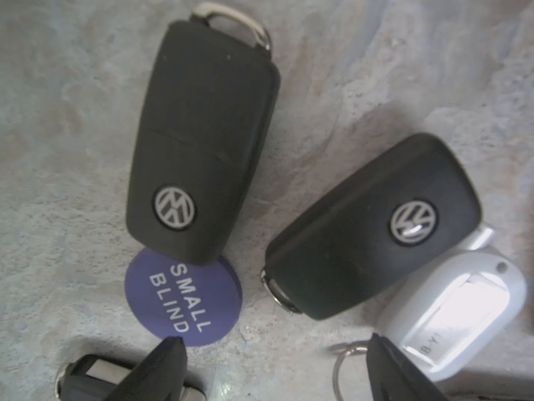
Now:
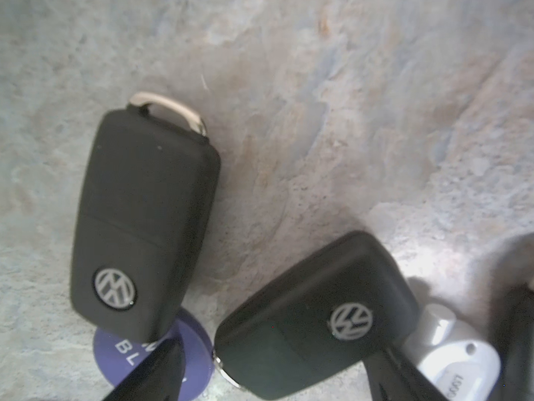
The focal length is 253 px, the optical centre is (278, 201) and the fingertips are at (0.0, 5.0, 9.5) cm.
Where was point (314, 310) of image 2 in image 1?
[375, 210]
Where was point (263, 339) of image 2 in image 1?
[320, 246]
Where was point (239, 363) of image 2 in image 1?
[292, 277]
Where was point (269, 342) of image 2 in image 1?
[326, 249]
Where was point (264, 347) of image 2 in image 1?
[321, 255]
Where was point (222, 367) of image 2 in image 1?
[274, 285]
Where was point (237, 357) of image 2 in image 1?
[291, 271]
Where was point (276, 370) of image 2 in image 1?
[332, 282]
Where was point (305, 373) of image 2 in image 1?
[362, 283]
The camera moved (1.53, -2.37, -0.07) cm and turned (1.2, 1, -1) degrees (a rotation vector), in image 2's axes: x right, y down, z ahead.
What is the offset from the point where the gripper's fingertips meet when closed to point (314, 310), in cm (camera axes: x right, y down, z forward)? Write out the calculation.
Same point in image 1: (375, 210)
Lens distortion: small
With the camera's turn undone = (375, 210) rotated by (-1.2, -1, 1) degrees = (370, 217)
Parallax in y = 217 - 310 = -93 px
Pixels from centre = 217 - 201 = 16 px
Depth = (focal length * move down - pixels from centre * move ahead) / parallax = (253 * (-2.37) - 16 * (-0.07)) / (-93) = (-599.61 - (-1.12)) / (-93) = -598.49 / (-93) = 6.4 cm
Right of the camera ~ 0.9 cm
Down from the camera ~ 2.6 cm
From the fingertips = (right, down, depth) - fingertips = (0.9, 2.6, 6.4) - (0.0, 5.0, 9.5) = (0.9, -2.4, -3.1) cm
Would the fingertips close on that exact spot? no
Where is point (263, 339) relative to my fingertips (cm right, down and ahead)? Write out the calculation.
Same point in image 1: (320, 246)
Lens distortion: small, but non-square pixels can throw off triangulation
Estimated depth ~ 7.6 cm
Right of the camera ~ -0.4 cm
Down from the camera ~ 3.9 cm
From the fingertips = (right, down, depth) - fingertips = (-0.4, 3.9, 7.6) - (0.0, 5.0, 9.5) = (-0.4, -1.1, -1.9) cm
Would the fingertips close on that exact spot? no
